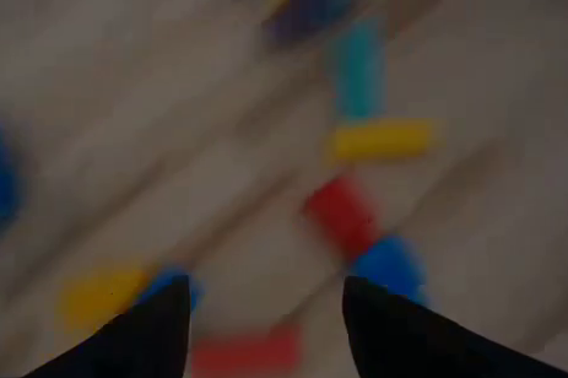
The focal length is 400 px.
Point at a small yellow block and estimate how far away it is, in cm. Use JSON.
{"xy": [387, 136], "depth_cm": 29.3}
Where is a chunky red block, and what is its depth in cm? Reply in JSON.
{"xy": [243, 360], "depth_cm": 27.2}
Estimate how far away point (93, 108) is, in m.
0.305
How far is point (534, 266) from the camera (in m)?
0.301
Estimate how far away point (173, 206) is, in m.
0.298
